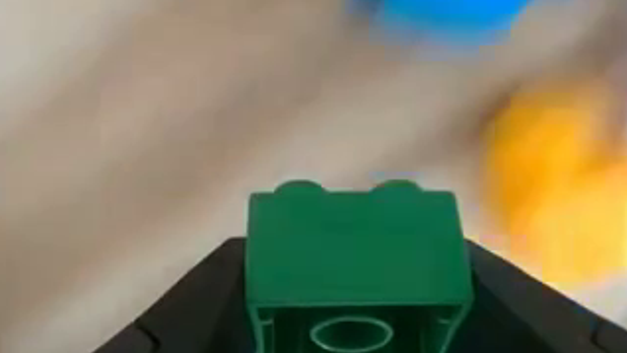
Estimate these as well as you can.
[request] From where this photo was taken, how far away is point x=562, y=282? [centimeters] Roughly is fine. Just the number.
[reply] 22
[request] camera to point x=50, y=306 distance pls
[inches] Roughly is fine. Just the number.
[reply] 8
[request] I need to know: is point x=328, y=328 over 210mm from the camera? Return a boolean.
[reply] False
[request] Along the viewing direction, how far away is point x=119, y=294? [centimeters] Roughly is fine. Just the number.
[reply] 21
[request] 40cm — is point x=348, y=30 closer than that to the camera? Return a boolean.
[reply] True
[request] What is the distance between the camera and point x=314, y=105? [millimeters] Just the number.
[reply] 192
